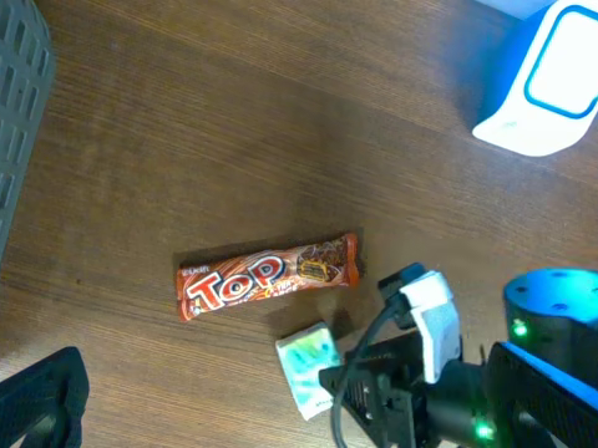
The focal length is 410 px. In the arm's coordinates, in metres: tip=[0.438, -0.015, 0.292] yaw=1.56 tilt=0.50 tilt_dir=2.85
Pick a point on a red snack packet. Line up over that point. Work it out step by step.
Red snack packet: pixel (253, 278)
Where the gripper would land: (241, 268)
Offset right in the image ≈ 0.011 m
Offset up in the image ≈ -0.009 m
Image right, in the arm's axes = (cos(yaw), sin(yaw)) = (cos(1.56), sin(1.56)) = (0.011, 1.000)
Image up, in the arm's axes = (-sin(yaw), cos(yaw)) = (-1.000, 0.011)
Move = offset right × image right + offset up × image up = 0.011 × (0.011, 1.000) + (-0.009) × (-1.000, 0.011) = (0.009, 0.011) m
Target = tip + move = (0.438, -0.015) + (0.009, 0.011) = (0.447, -0.004) m
Length of the move = √(0.009² + 0.011²) = 0.014 m
Lined up to begin with (within 0.02 m)? 0.014 < 0.02, so yes
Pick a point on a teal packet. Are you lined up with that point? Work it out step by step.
Teal packet: pixel (305, 349)
Where the gripper would land: (241, 268)
Offset right in the image ≈ 0.062 m
Offset up in the image ≈ -0.077 m
Image right, in the arm's axes = (cos(yaw), sin(yaw)) = (cos(1.56), sin(1.56)) = (0.011, 1.000)
Image up, in the arm's axes = (-sin(yaw), cos(yaw)) = (-1.000, 0.011)
Move = offset right × image right + offset up × image up = 0.062 × (0.011, 1.000) + (-0.077) × (-1.000, 0.011) = (0.078, 0.061) m
Target = tip + move = (0.438, -0.015) + (0.078, 0.061) = (0.516, 0.046) m
Length of the move = √(0.078² + 0.061²) = 0.099 m
Lined up (within 0.02 m)? 0.099 ≥ 0.02, so no
